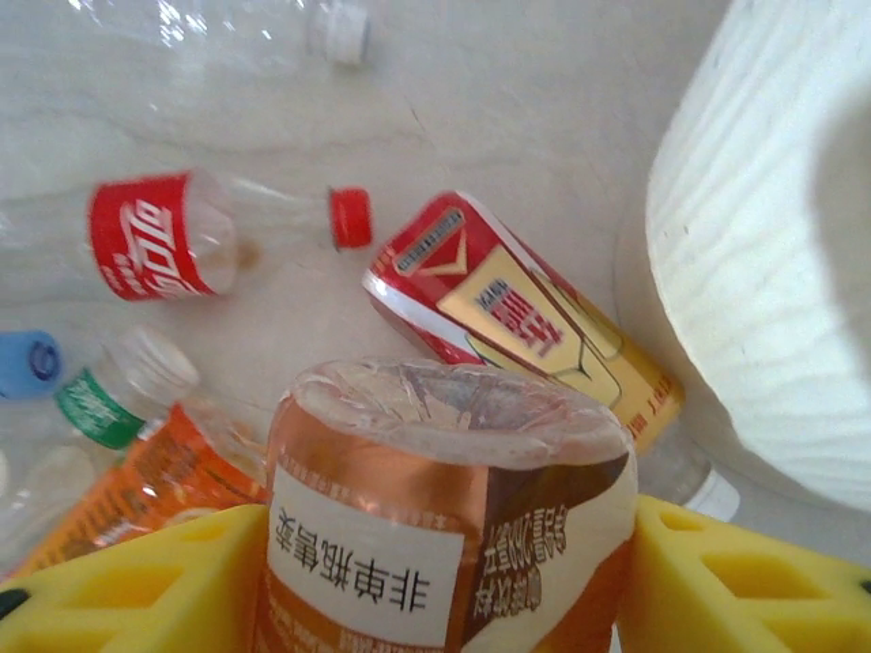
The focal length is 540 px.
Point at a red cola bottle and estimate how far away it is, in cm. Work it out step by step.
Position in the image: (158, 233)
Edges: (179, 172), (187, 297)
Span in the image = sqrt((187 - 179)^2 + (297 - 172)^2) = 125 px
Actual span: about 5.9 cm
Depth = focal length * actual span / span in the image = 540 * 5.9 / 125 = 25.5 cm
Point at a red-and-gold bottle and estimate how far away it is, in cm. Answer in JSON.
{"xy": [526, 320], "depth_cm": 21.7}
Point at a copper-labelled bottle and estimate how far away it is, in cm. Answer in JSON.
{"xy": [449, 518], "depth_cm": 6.0}
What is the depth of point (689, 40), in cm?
33.1
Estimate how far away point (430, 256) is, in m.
0.225
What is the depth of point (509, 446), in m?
0.067
